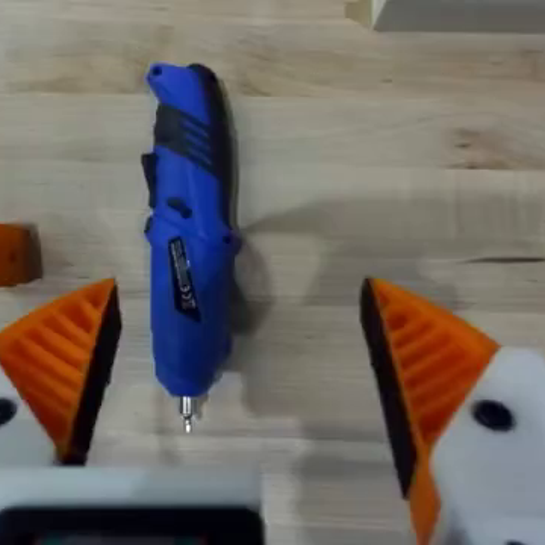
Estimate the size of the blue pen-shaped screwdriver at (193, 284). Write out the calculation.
Physical span ≈ 21.9 cm
Opposite edges: (188, 66), (196, 414)
Span in the image = √((196 - 188)² + (414 - 66)²) = 348 px
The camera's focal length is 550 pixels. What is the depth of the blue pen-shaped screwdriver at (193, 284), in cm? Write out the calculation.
Distance from the camera = focal length · physical span / span in the image = 550 · 21.9 / 348 = 34.6 cm
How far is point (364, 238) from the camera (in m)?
0.362
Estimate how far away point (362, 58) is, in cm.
36.2
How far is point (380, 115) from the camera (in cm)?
36.1
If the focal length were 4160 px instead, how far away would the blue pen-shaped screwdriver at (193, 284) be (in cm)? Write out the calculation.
Distance from the camera = focal length · physical span / span in the image = 4160 · 21.9 / 348 = 261.8 cm
